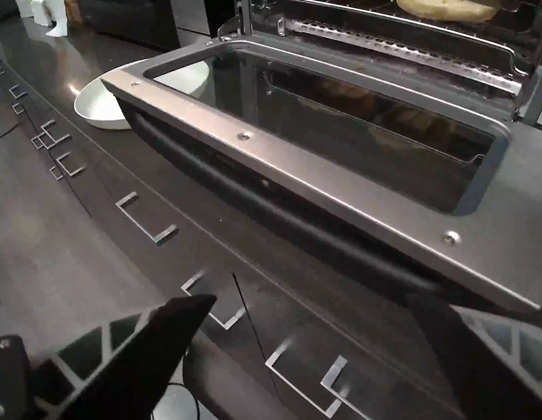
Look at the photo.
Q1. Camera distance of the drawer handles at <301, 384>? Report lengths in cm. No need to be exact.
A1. 39

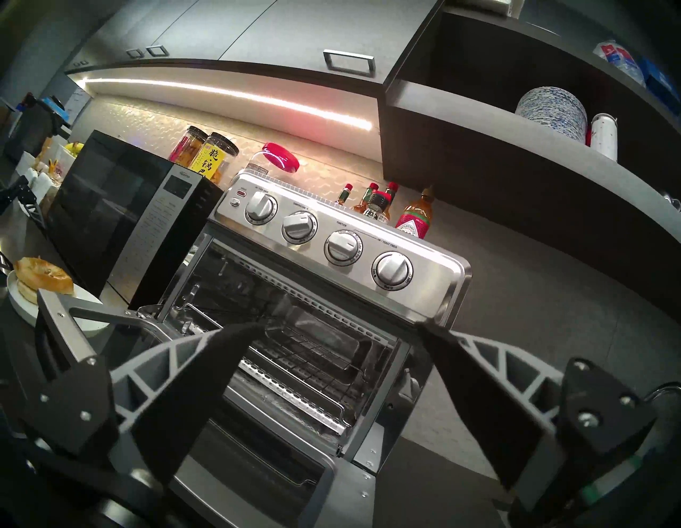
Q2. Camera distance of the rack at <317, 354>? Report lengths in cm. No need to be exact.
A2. 35

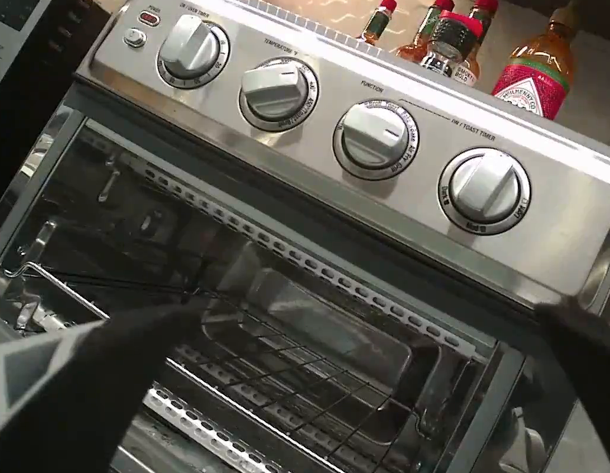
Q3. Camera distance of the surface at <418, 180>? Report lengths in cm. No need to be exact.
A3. 32

